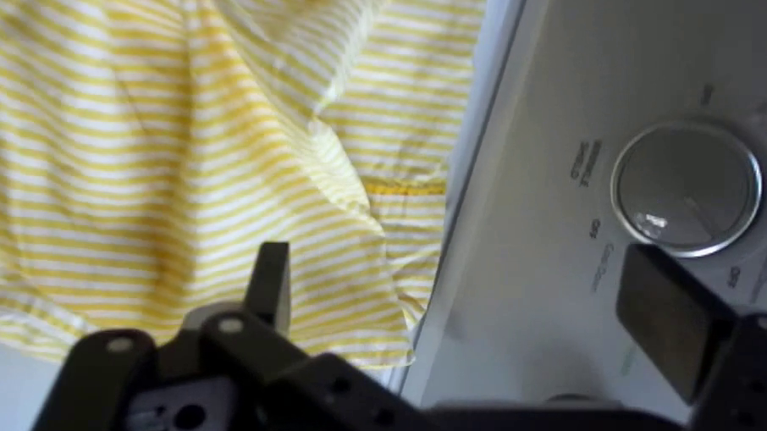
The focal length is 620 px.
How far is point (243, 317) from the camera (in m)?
0.118
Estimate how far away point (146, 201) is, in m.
0.331
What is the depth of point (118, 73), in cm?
30.7
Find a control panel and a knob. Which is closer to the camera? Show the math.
Control panel: pixel (543, 146), depth ≈ 37.2 cm
Knob: pixel (687, 187), depth ≈ 31.9 cm
Comparison: 31.9 < 37.2
Closer: knob
